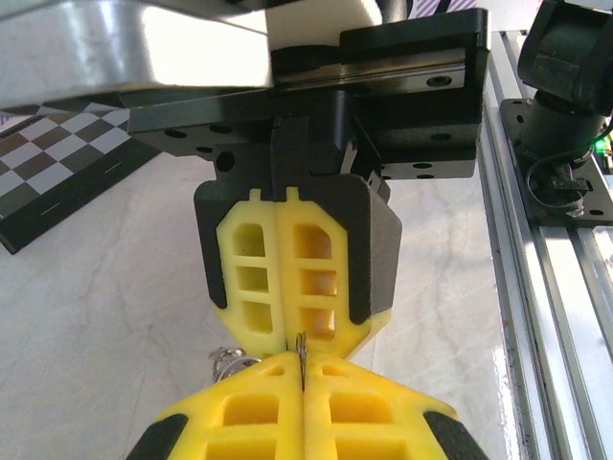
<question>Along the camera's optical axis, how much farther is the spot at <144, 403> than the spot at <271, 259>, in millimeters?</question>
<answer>The depth of the spot at <144, 403> exceeds that of the spot at <271, 259> by 171 millimetres.</answer>
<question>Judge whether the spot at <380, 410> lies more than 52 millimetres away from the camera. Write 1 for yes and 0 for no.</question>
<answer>1</answer>
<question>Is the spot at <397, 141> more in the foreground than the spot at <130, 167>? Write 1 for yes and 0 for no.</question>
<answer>1</answer>
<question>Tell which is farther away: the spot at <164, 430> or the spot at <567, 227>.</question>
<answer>Comparing how far the spot at <164, 430> and the spot at <567, 227> are from the camera, the farther is the spot at <567, 227>.</answer>
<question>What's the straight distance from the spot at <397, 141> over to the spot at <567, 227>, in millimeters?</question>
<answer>The spot at <397, 141> and the spot at <567, 227> are 300 millimetres apart.</answer>
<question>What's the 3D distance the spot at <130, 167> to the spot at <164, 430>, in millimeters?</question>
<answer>The real-world distance between the spot at <130, 167> and the spot at <164, 430> is approximately 454 millimetres.</answer>
